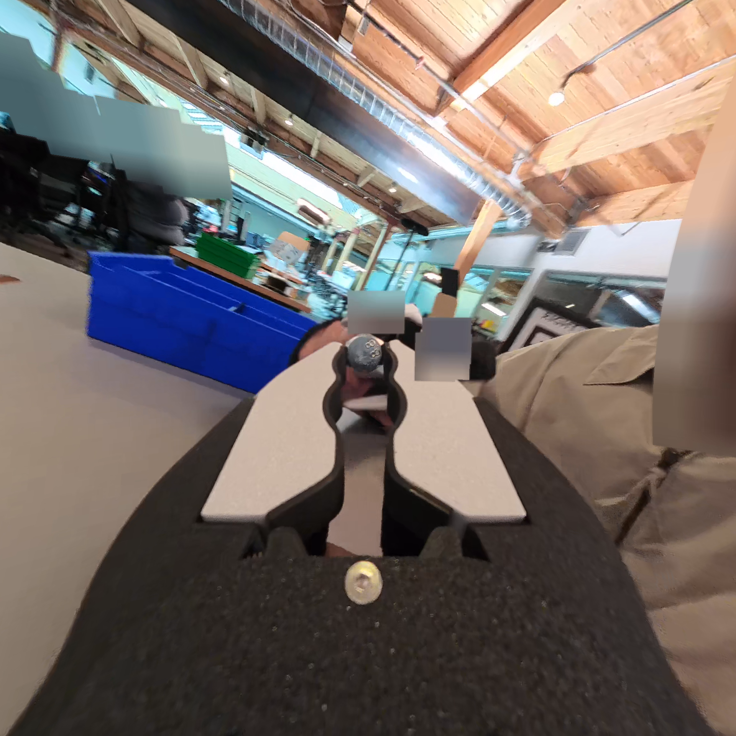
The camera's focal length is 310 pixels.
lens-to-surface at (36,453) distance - 0.21 m
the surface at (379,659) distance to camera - 0.04 m
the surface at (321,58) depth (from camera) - 2.94 m
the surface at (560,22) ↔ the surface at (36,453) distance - 3.46 m
